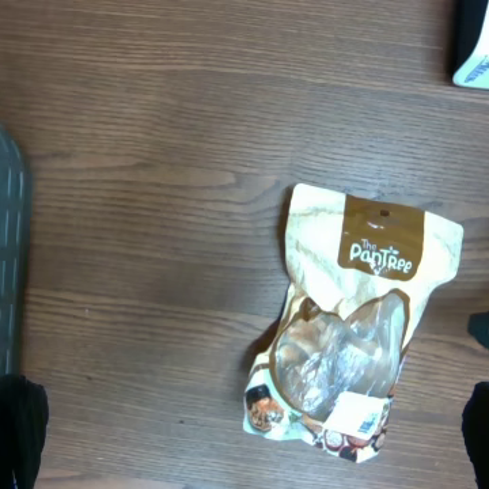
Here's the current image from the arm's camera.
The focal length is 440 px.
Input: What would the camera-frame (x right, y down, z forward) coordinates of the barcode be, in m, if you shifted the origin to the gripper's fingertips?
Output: (0.099, 0.121, 0.277)
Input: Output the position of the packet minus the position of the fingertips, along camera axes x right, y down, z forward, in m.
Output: (0.099, -0.030, 0.258)
